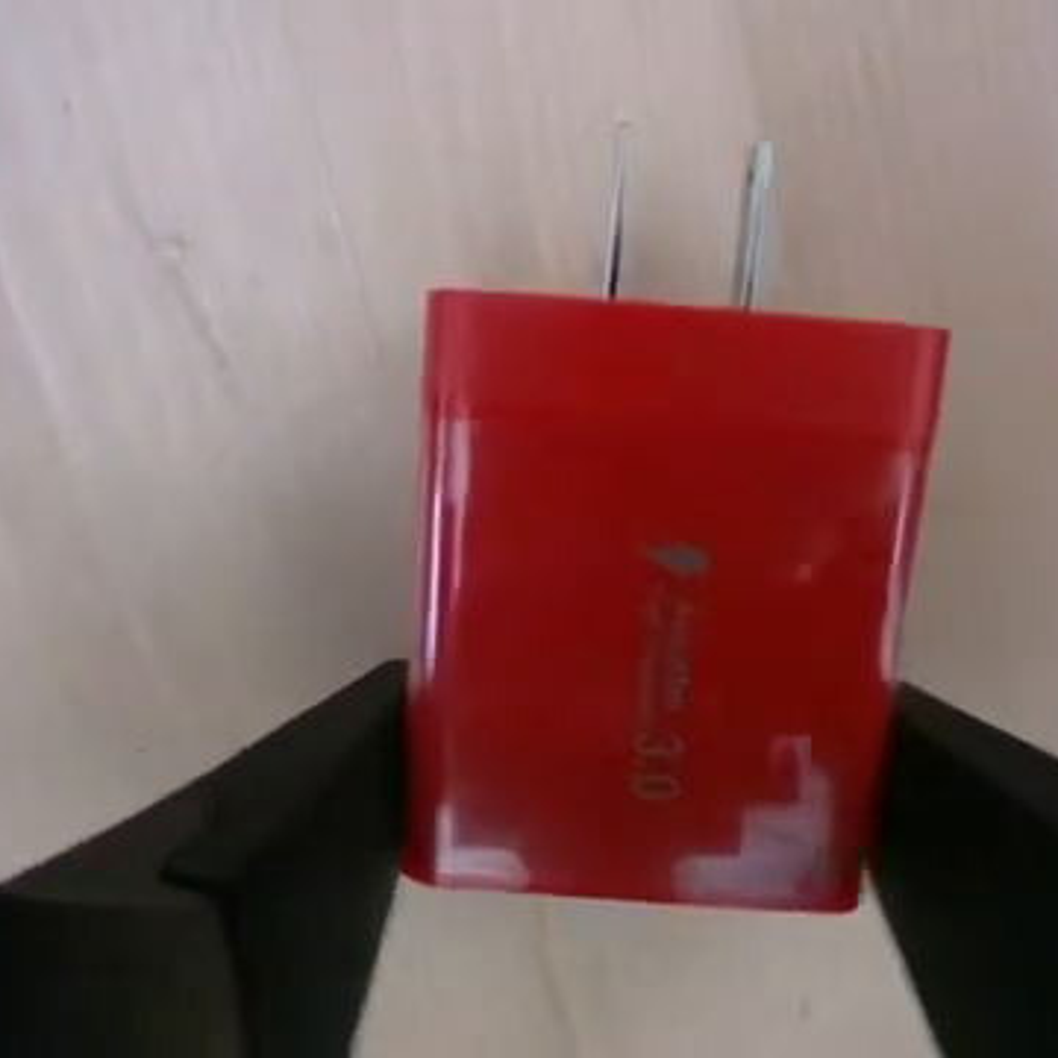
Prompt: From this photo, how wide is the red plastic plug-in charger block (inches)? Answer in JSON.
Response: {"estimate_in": 1.7}

